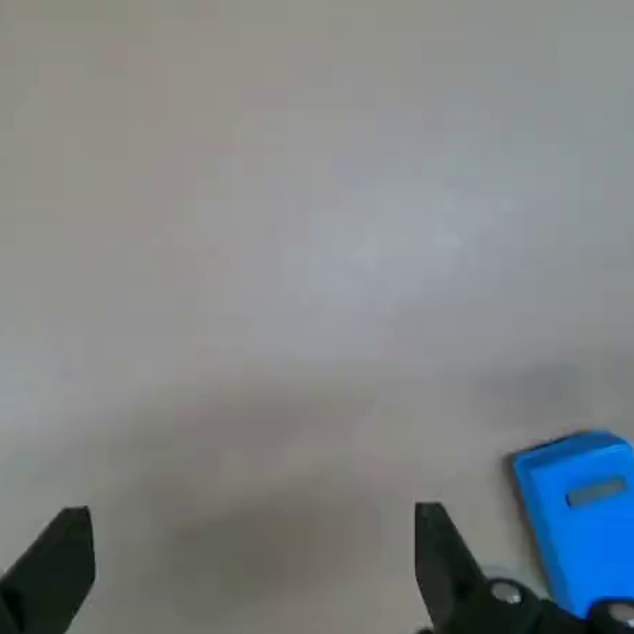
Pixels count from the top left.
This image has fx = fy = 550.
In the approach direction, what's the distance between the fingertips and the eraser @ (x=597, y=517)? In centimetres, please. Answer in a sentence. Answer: The remaining forward travel before the fingers are even with the eraser @ (x=597, y=517) is 11.3 cm.
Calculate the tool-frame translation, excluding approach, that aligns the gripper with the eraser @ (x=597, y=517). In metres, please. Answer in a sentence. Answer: The sideways and vertical offset from the gripper's axis to the eraser @ (x=597, y=517) is 0.164 m to the right and 0.061 m down.
